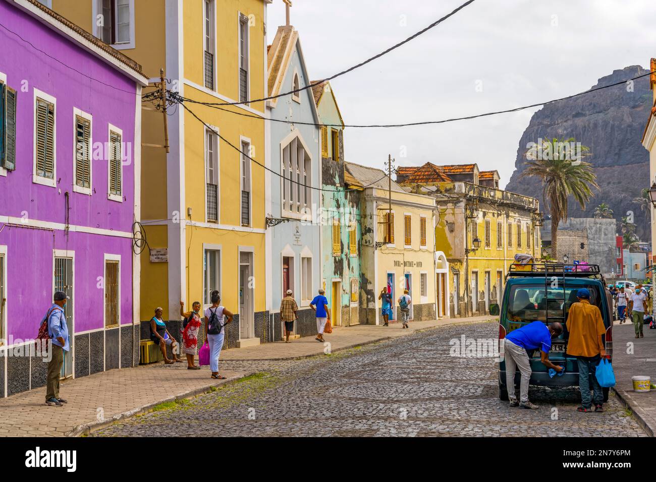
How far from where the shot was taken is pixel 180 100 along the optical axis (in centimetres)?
2119

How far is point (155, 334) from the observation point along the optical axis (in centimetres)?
1945

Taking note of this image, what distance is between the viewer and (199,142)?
891 inches

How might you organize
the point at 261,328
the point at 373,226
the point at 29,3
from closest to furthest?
the point at 29,3, the point at 261,328, the point at 373,226

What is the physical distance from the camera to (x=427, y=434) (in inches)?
398

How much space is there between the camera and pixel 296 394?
47.8 feet

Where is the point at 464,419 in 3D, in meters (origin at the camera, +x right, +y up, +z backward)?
(1.82, -2.38, -11.45)

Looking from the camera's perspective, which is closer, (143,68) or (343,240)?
(143,68)

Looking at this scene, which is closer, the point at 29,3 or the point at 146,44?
the point at 29,3

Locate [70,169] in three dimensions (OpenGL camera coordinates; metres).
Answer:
(-4.86, 1.35, -16.20)

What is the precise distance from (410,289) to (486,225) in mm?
12697

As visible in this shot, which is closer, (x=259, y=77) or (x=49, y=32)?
(x=49, y=32)

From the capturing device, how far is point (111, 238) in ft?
59.8

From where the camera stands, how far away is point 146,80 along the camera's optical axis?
2000 cm

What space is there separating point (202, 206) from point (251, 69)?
572cm

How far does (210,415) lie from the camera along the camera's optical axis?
12266mm

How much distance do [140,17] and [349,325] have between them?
19.7 meters

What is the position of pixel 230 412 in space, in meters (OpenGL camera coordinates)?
(-1.42, -2.50, -12.52)

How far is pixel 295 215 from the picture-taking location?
29.8m

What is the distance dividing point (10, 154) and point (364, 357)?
11430mm

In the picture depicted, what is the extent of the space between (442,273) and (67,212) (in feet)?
116

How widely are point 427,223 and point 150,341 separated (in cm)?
2900
